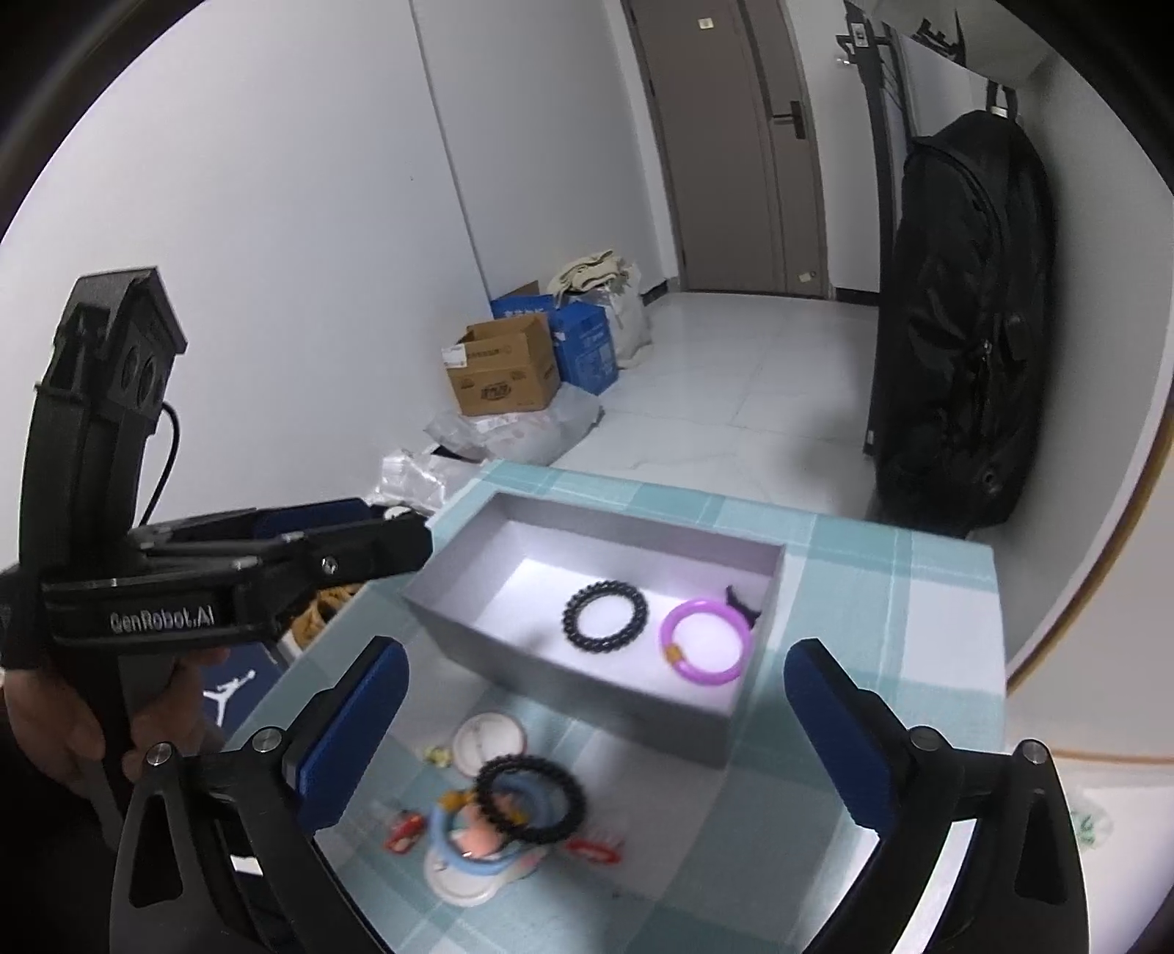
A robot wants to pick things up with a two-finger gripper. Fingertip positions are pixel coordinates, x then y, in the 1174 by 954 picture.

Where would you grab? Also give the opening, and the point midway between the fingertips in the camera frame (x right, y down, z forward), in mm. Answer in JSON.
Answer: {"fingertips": [[561, 739], [598, 660]], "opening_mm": 44, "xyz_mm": [-8, 87, 196]}

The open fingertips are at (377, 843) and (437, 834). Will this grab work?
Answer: No

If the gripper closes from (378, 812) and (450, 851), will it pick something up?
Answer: No

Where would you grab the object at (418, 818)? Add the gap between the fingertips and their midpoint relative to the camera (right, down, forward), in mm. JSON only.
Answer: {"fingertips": [[391, 872], [429, 796]], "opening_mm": 50, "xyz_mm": [-96, 166, 172]}

